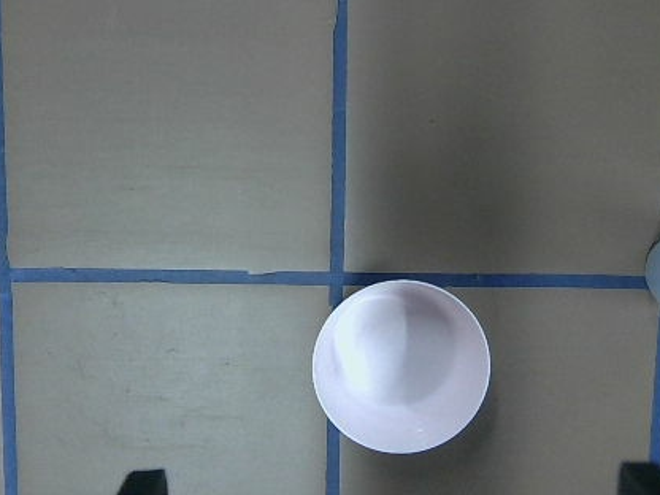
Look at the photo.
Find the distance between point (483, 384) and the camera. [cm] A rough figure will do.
That's 50 centimetres.
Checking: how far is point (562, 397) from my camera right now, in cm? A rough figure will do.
It's about 54 centimetres away.
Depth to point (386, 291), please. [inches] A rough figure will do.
It's 20 inches away.
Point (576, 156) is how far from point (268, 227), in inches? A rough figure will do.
Approximately 9 inches.
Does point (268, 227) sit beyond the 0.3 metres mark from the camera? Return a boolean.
true
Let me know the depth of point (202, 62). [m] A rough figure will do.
Close to 0.51 metres.
